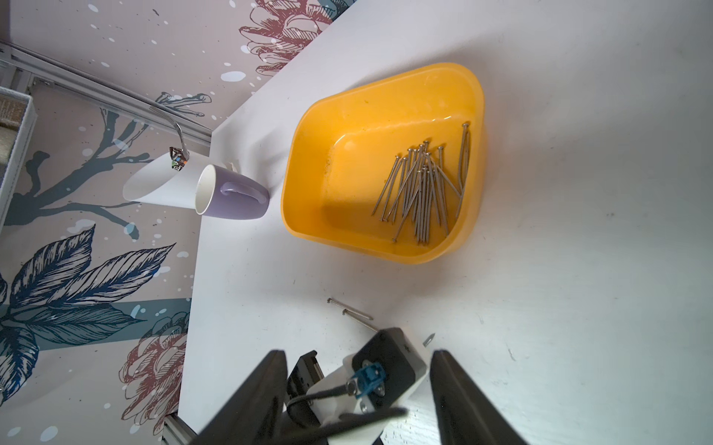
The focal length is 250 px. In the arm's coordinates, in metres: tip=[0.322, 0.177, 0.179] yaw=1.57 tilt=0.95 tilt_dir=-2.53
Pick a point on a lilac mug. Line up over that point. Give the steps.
Lilac mug: at (231, 197)
Going straight down, the gripper lands at: (478, 322)
Gap right in the image ~ -0.338 m
Gap up in the image ~ 0.163 m
Image right, in the arm's axes = (cos(yaw), sin(yaw)) = (cos(1.57), sin(1.57)) = (0.001, 1.000)
Image up, in the arm's axes = (-sin(yaw), cos(yaw)) = (-1.000, 0.001)
Move = gap right * image right + gap up * image up = -0.338 * (0.001, 1.000) + 0.163 * (-1.000, 0.001) = (-0.163, -0.338) m
Goal = tip + move = (0.322, 0.177) + (-0.163, -0.338) = (0.159, -0.161) m
Distance to move = sqrt((-0.163)**2 + (-0.338)**2) = 0.375 m
Lined up to begin with (within 0.02 m)? 0.375 >= 0.02, so no
